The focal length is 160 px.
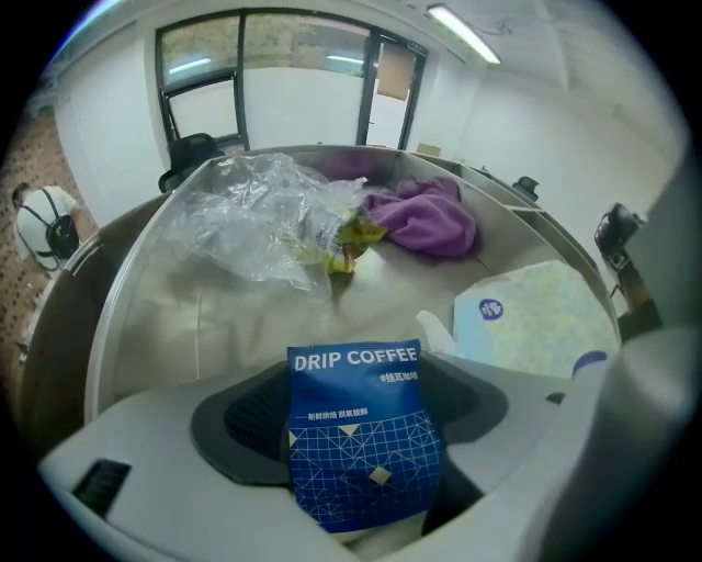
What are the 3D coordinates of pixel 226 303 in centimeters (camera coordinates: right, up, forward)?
(-11.0, -2.1, 12.4)

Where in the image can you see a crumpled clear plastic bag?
(263, 220)

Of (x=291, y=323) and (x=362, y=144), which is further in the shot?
(x=362, y=144)

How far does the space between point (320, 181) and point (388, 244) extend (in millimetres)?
111

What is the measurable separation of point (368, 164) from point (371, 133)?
253.3 centimetres

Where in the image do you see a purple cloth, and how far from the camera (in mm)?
[422,220], 187 mm

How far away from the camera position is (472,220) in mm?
184

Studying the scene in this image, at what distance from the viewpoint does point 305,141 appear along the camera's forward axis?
1.710 m

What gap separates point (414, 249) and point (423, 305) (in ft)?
0.255

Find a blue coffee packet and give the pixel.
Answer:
[362, 440]

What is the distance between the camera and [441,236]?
7.22 inches

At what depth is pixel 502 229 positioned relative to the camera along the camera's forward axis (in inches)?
6.48

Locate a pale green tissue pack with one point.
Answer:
(536, 319)

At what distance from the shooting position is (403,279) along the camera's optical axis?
0.560 ft

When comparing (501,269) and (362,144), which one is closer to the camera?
(501,269)

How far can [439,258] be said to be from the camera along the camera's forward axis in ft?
0.660

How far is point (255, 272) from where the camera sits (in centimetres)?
12.5

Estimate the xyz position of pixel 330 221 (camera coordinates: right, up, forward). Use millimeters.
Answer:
(-16, 45, 122)

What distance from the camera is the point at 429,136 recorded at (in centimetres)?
203.6

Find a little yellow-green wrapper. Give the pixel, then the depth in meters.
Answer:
(351,242), 0.151 meters

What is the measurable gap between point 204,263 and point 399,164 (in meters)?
0.367

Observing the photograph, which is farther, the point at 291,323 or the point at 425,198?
the point at 425,198
